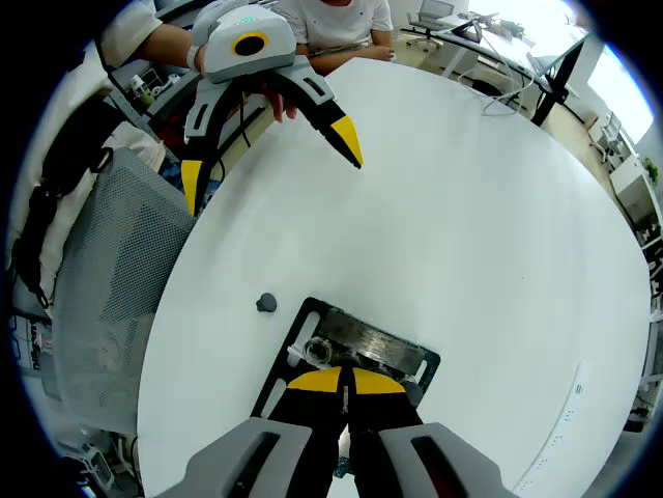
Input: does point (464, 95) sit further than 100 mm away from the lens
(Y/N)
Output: Y
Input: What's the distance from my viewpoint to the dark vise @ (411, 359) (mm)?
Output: about 142 mm
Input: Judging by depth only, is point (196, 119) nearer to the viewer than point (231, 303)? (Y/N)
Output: Y
